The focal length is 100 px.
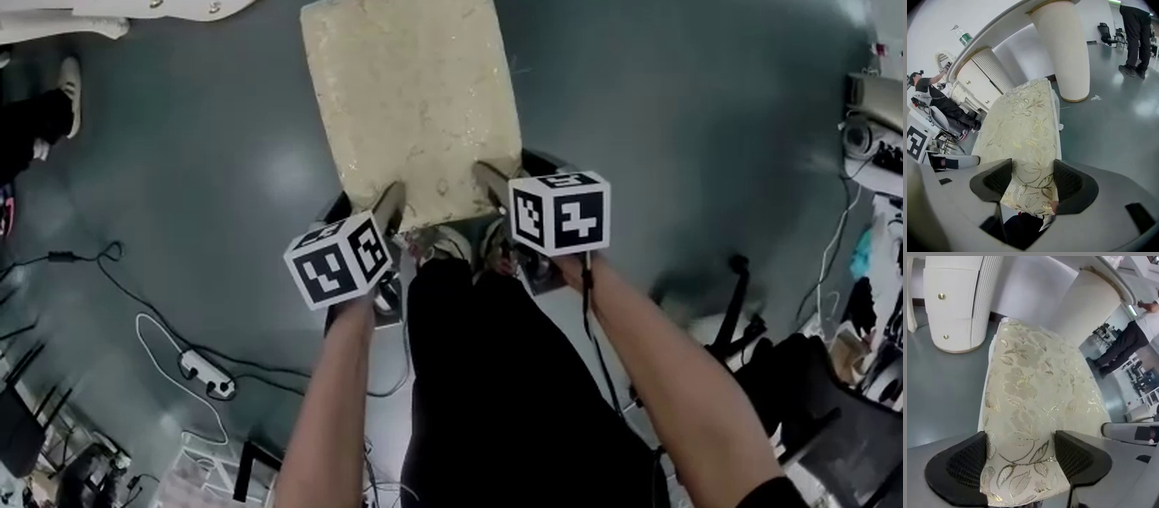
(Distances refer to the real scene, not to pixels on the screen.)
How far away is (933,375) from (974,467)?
569 mm

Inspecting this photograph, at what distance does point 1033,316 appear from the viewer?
876mm

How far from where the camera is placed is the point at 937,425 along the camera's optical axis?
0.284 metres

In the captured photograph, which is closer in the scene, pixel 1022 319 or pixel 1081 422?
pixel 1081 422

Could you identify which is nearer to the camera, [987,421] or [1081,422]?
[987,421]

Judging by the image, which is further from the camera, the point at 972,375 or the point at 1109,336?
the point at 1109,336

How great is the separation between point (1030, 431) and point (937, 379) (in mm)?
552

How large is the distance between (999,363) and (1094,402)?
15.3 centimetres

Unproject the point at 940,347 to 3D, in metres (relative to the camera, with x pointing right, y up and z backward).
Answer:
(-0.534, 0.208, -0.428)

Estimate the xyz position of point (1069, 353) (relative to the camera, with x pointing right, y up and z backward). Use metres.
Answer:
(0.072, 0.055, -0.189)

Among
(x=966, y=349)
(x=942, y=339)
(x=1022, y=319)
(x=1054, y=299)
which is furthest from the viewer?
(x=1022, y=319)

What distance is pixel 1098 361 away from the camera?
1274mm

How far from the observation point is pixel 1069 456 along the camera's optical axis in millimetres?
66

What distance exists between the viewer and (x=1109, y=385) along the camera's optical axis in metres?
1.435

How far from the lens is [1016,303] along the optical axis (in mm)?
761

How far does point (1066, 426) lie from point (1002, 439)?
0.075m

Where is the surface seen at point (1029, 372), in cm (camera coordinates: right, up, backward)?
(-0.4, 1.1, -12.0)

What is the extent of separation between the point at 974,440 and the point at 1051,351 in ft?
0.496

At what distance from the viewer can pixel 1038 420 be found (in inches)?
3.88

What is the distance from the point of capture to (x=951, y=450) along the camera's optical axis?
38mm

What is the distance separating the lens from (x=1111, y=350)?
3.612ft

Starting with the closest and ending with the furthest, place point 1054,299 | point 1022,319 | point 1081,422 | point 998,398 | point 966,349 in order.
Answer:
point 998,398 < point 1081,422 < point 966,349 < point 1054,299 < point 1022,319

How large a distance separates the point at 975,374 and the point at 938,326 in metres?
0.319
